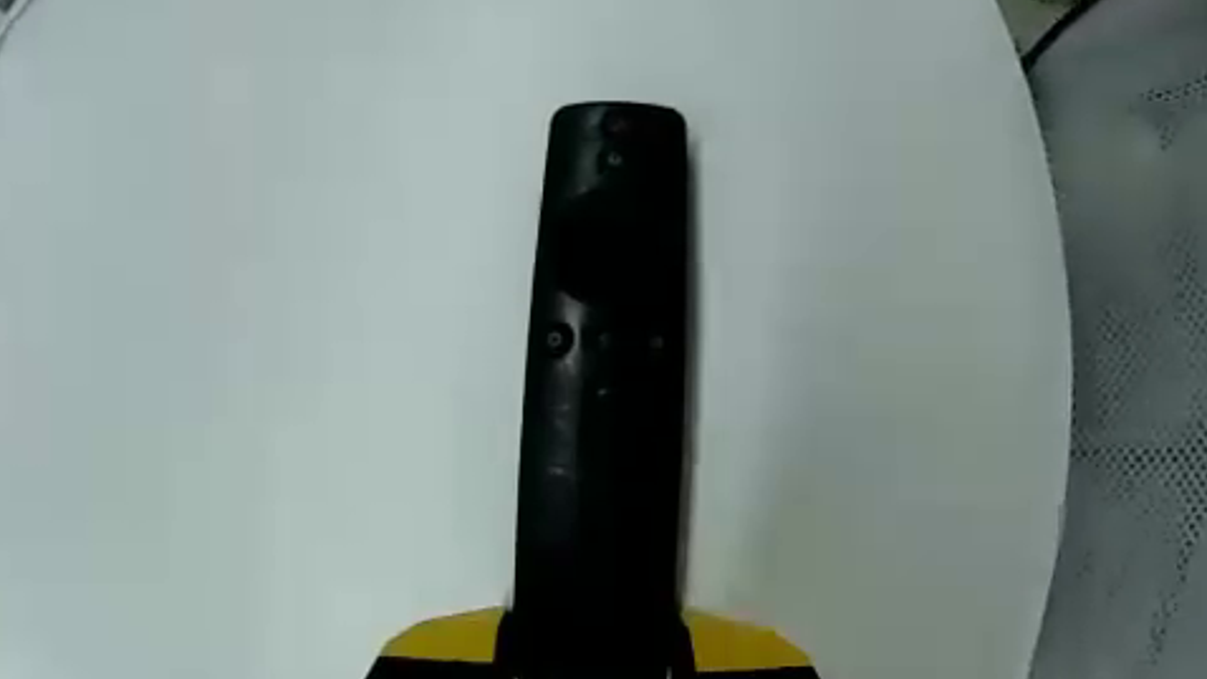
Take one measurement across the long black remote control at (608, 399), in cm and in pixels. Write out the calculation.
Actual span ≈ 3.4 cm
Endpoints: (526, 397), (685, 402)
Span in the image = √((685 - 526)² + (402 - 397)²) = 159 px
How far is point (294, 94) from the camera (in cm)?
16.2
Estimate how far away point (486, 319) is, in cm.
14.3
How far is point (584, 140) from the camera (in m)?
0.122
